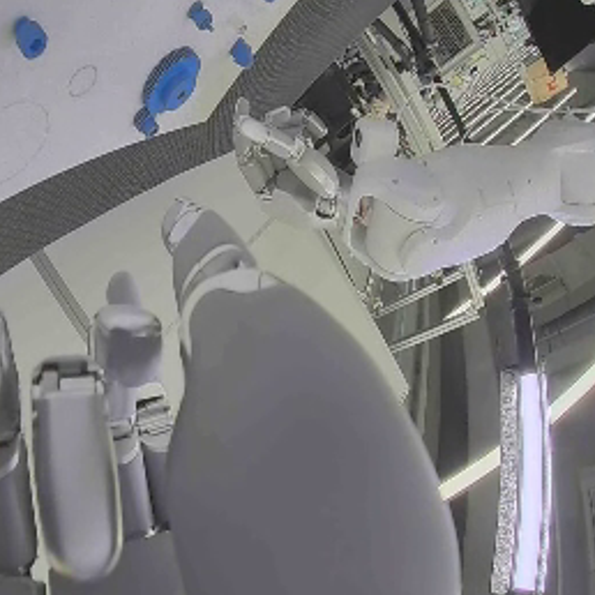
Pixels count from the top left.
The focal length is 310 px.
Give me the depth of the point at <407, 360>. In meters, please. Its depth is about 2.648 meters.
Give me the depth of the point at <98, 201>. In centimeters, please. About 35.2 centimeters.
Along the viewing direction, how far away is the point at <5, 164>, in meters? Looks like 0.152 meters.
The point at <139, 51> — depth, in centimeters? Roughly 19.7 centimeters.
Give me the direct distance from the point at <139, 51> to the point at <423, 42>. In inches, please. Just about 30.0 inches.
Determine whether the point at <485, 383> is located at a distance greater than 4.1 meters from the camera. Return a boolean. false
